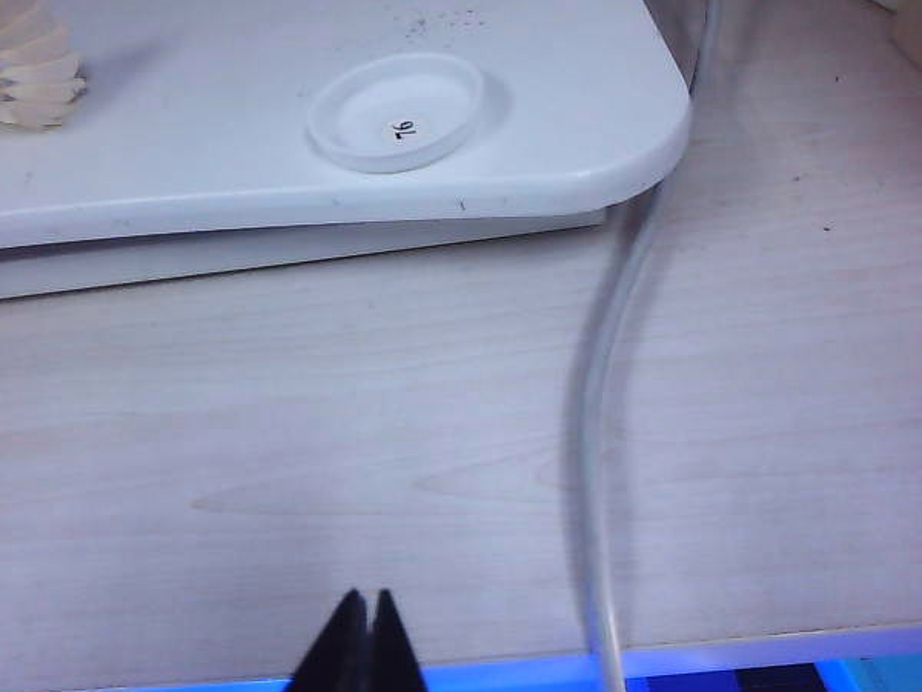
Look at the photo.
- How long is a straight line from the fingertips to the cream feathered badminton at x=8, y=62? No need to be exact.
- The fingertips are 30cm from the cream feathered badminton at x=8, y=62.
